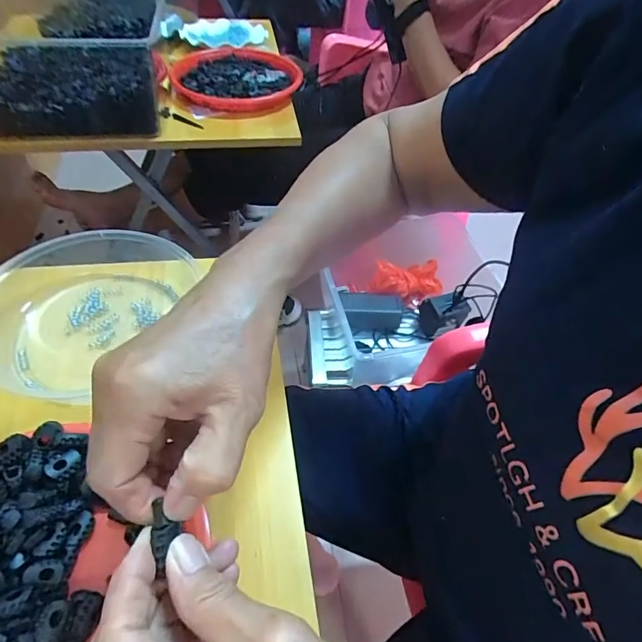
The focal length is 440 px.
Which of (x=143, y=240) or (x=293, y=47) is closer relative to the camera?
(x=143, y=240)

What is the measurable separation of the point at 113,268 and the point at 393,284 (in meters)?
0.518

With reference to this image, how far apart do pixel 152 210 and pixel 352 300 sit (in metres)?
0.609

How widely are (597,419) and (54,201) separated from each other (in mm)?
1159

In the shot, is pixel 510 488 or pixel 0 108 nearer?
pixel 510 488

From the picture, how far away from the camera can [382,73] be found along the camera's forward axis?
841mm

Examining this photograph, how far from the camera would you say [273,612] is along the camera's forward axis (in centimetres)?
16.7

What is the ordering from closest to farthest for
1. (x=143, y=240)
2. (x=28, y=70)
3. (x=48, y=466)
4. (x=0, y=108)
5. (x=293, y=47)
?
(x=48, y=466) → (x=143, y=240) → (x=0, y=108) → (x=28, y=70) → (x=293, y=47)

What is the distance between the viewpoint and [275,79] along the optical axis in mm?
852

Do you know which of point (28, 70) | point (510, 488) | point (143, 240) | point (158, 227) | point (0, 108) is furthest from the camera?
point (158, 227)

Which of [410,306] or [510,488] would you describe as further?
[410,306]

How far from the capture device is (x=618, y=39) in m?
0.190

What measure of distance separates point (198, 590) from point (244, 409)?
0.075 meters

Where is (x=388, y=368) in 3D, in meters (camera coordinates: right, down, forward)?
(0.112, 0.079, 0.728)

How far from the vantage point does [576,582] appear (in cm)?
20.0

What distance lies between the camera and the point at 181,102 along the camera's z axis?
2.519 feet

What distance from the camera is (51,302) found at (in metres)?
0.420

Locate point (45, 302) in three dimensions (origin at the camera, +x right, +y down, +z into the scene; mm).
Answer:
(-265, -18, 421)

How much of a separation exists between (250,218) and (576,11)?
3.995ft

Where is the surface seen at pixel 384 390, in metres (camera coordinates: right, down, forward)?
(0.074, 0.082, 0.514)

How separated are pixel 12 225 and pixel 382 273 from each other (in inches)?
43.91

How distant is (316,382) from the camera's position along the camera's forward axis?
2.537 ft

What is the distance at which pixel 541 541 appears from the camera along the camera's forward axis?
0.217 metres
